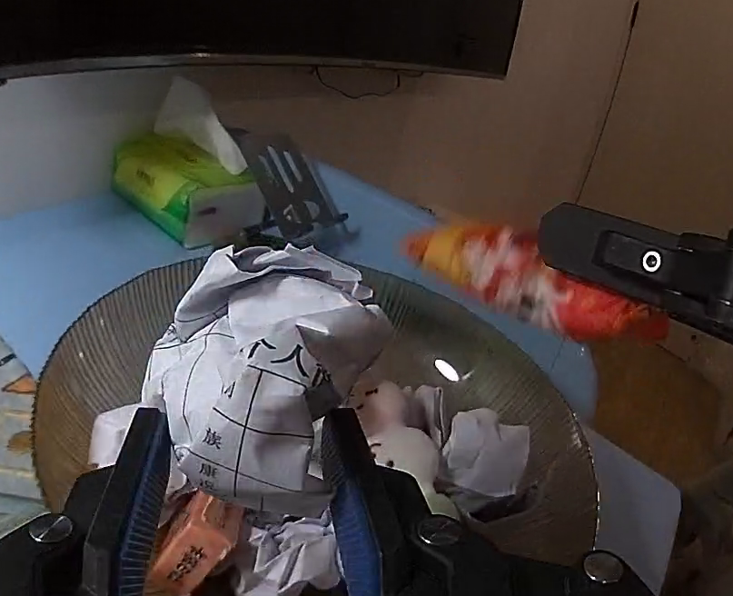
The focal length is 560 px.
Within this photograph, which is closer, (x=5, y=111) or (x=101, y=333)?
(x=101, y=333)

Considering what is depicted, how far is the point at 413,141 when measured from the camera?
3.183ft

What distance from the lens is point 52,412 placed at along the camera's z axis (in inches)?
7.79

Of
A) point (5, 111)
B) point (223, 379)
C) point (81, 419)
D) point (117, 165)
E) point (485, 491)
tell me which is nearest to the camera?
point (223, 379)

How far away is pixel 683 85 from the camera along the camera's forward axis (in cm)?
187.8

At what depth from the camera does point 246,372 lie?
9.6cm

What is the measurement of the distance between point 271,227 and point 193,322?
1.347ft

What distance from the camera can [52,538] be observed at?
0.066 m

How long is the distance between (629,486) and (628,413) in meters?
1.635

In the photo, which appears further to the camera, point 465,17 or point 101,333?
point 465,17

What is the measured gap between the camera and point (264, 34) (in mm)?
440

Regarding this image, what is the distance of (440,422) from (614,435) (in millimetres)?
1662

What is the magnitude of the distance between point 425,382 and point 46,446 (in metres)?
0.219

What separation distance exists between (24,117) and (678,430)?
2.130m

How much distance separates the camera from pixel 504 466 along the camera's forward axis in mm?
245

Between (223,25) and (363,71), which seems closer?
(223,25)

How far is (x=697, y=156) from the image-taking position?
1959 millimetres

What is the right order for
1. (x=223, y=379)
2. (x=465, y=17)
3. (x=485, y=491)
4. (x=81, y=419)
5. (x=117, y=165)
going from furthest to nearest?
(x=465, y=17) > (x=117, y=165) > (x=485, y=491) > (x=81, y=419) > (x=223, y=379)

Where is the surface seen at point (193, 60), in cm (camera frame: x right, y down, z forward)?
(-12.9, -18.7, 39.2)

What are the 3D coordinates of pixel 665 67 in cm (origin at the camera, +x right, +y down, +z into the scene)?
(125.8, -88.1, 188.9)

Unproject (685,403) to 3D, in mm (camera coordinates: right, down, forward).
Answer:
(1309, 419, 1964)

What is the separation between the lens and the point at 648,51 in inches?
74.56

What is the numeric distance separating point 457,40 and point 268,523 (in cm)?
71.7
